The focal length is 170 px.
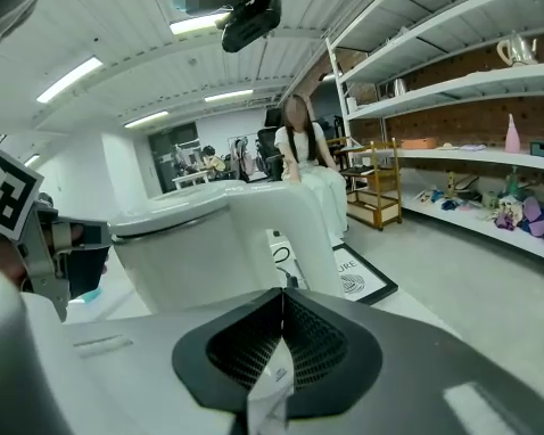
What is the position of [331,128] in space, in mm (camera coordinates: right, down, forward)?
(839, -1274, 2180)

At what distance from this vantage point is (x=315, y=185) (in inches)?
43.28

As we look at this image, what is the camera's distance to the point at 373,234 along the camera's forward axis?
3.947ft

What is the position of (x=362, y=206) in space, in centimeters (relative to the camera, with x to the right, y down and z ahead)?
(75.3, -8.5, 132.2)

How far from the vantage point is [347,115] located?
150.9 centimetres

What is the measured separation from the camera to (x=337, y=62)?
135.8cm

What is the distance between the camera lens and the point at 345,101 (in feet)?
4.898

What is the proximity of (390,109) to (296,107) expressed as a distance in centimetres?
90.8

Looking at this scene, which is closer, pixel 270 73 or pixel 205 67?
pixel 205 67

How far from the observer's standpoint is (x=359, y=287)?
0.965 ft

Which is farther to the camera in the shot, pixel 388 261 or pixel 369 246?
pixel 369 246

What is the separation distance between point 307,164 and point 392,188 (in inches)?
36.90

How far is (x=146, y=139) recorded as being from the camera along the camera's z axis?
4.457m

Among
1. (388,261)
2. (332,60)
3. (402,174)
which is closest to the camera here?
(388,261)

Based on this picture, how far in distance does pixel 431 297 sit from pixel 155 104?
558.8 centimetres

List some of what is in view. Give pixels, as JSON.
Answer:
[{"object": "kettle", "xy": [192, 251]}]

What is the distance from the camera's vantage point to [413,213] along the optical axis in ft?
4.170

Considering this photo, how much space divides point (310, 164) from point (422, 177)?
129.0 cm
